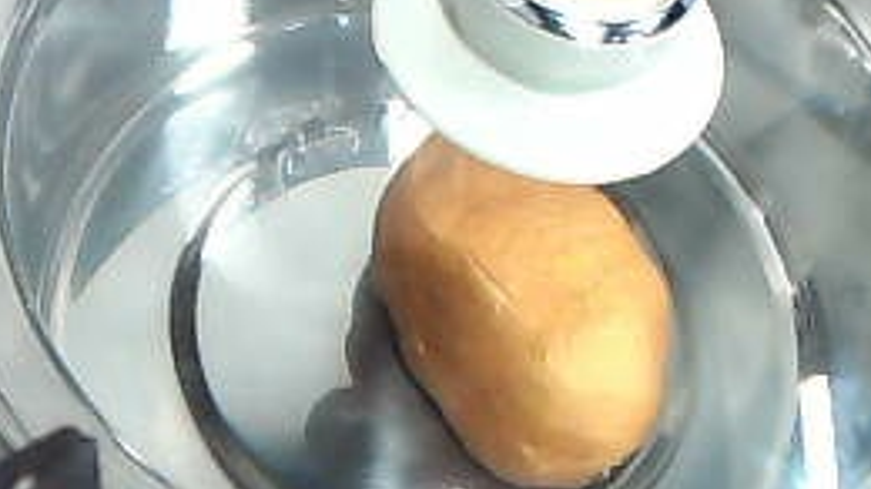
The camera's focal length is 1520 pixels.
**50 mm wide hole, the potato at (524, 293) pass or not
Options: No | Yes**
No

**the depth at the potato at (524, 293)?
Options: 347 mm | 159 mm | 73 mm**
347 mm

